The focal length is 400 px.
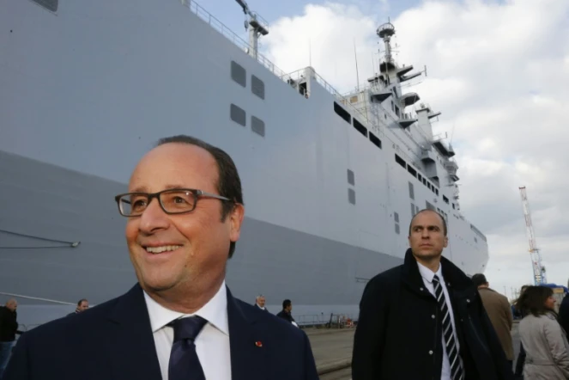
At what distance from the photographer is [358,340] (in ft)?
8.87

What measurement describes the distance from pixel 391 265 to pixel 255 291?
1017 cm

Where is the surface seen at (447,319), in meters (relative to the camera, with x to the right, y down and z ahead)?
(1.07, 0.85, 2.61)

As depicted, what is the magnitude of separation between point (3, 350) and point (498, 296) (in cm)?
673

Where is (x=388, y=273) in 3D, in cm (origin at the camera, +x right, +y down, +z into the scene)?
(75, 60, 285)

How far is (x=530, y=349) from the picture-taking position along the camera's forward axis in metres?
3.39

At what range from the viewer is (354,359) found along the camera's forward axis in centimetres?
265

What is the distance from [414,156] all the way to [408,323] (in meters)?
27.9

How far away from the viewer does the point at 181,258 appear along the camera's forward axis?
1249 millimetres

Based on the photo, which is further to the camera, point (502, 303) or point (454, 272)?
point (502, 303)

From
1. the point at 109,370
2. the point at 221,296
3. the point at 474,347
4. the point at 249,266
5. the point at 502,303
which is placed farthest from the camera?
the point at 249,266

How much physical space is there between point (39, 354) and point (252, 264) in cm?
1010

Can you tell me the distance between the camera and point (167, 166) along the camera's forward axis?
4.29ft

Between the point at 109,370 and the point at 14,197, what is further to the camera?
the point at 14,197

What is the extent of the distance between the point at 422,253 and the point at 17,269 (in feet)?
21.8

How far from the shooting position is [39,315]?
270 inches

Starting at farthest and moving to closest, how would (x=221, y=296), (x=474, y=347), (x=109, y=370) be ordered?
(x=474, y=347) → (x=221, y=296) → (x=109, y=370)

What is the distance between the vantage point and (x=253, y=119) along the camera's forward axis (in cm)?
1206

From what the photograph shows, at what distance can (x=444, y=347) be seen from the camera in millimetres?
2541

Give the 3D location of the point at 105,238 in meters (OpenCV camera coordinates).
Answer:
(-3.54, 0.96, 7.85)

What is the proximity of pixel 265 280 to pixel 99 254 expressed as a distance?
16.8 ft

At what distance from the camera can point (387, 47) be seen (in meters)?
30.3
